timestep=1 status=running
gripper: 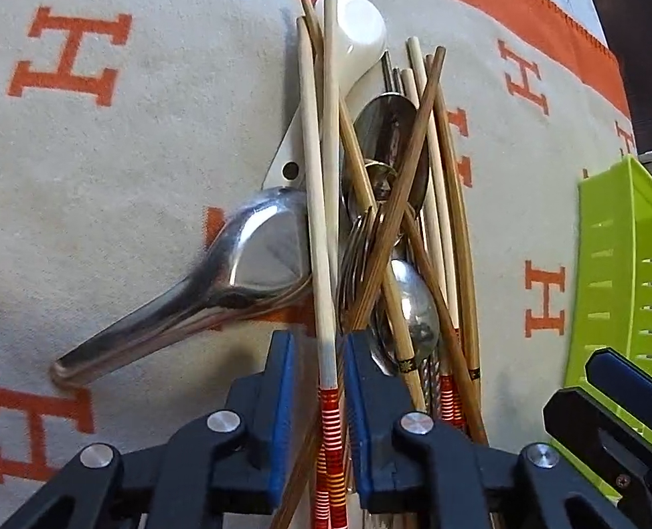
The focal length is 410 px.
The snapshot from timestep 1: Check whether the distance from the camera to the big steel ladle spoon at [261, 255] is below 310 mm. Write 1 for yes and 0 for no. 1
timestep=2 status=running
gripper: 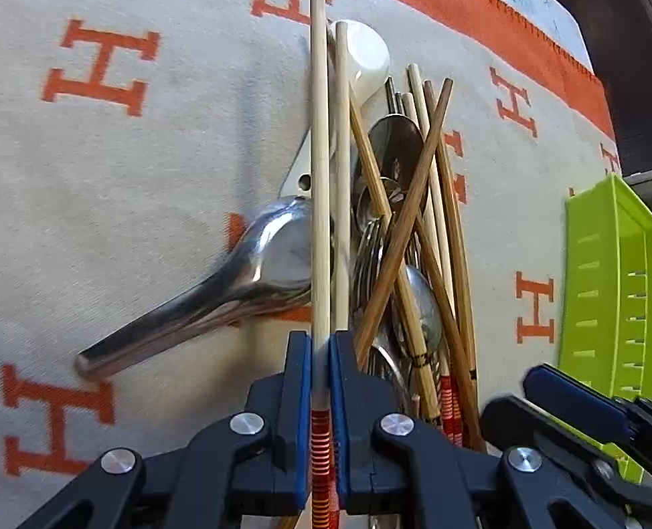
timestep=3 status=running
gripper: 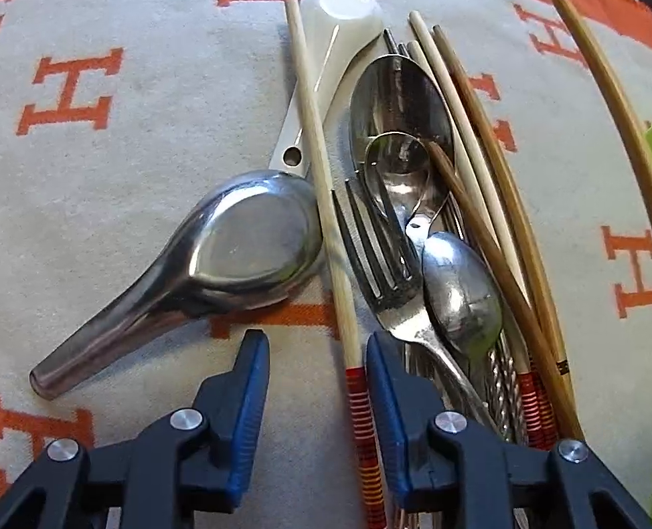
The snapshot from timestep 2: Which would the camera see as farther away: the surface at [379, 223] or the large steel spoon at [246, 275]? The surface at [379, 223]
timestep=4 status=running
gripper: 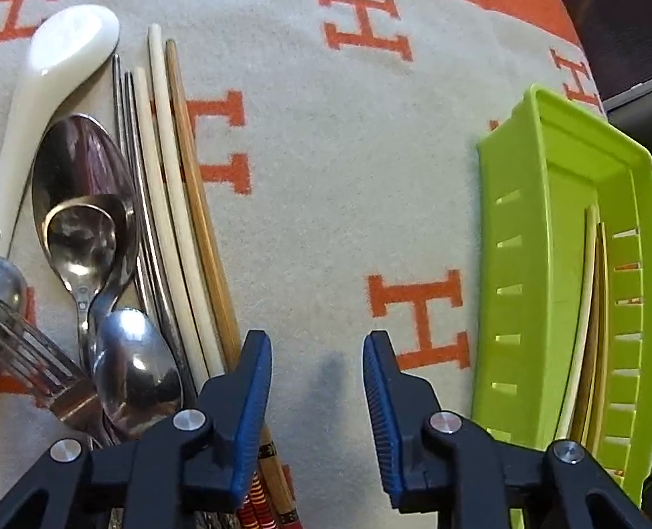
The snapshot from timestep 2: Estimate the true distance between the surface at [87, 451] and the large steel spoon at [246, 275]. 93 mm
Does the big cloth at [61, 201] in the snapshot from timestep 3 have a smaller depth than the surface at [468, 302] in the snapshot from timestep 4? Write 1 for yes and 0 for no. 1
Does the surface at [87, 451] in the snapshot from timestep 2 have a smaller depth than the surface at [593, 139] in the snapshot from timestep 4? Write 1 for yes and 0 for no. 1
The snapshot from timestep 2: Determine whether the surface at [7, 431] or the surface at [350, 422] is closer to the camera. The surface at [350, 422]
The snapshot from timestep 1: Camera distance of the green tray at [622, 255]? 208 mm
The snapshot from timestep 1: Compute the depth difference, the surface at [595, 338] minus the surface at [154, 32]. 76 mm
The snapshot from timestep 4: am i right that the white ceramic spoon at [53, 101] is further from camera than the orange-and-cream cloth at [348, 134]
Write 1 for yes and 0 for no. 0
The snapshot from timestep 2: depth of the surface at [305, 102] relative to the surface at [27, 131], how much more 58 mm
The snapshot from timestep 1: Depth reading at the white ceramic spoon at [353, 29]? 160 mm
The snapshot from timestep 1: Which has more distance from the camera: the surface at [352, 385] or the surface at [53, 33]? The surface at [53, 33]
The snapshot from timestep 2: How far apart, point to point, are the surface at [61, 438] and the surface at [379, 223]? 153 mm
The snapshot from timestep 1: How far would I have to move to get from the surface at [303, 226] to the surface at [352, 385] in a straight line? 65 mm
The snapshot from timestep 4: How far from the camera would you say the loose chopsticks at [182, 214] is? 141 mm
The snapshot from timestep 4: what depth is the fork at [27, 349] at 115 mm
